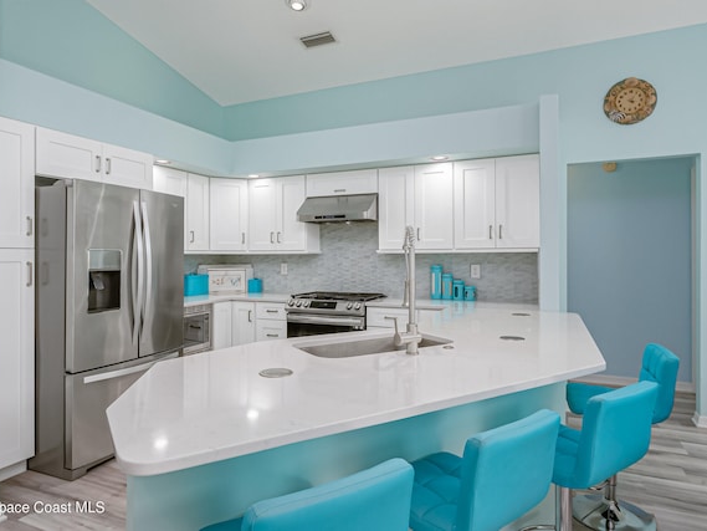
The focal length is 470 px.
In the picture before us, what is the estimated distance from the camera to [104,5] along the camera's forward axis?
3947 mm

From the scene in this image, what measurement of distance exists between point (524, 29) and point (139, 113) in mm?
3279

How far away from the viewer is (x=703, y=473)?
3.05 meters

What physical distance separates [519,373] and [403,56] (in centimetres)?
369

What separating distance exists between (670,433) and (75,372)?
14.1 feet

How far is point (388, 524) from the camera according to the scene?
1.01 m

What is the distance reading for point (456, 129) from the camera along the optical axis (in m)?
4.05

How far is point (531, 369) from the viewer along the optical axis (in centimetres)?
171

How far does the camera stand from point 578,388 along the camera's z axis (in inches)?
104

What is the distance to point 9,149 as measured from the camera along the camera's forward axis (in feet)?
8.98

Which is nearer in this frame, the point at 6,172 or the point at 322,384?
the point at 322,384

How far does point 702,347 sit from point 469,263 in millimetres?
1969

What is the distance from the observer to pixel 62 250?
285 centimetres

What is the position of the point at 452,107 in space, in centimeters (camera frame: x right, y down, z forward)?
(96, -153, 460)

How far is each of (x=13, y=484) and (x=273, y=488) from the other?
2369 mm

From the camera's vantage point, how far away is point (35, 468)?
9.65 ft

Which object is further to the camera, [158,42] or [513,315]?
[158,42]

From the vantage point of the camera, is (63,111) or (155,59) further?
(155,59)

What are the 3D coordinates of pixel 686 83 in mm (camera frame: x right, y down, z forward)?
(2681, -1462, 3890)

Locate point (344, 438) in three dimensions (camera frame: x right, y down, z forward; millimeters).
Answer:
(-29, 561, 1531)

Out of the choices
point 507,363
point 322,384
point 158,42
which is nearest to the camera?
point 322,384

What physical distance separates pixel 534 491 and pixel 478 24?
380cm

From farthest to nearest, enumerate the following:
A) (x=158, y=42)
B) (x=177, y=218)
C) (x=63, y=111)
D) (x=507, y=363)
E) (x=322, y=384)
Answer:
(x=158, y=42), (x=177, y=218), (x=63, y=111), (x=507, y=363), (x=322, y=384)
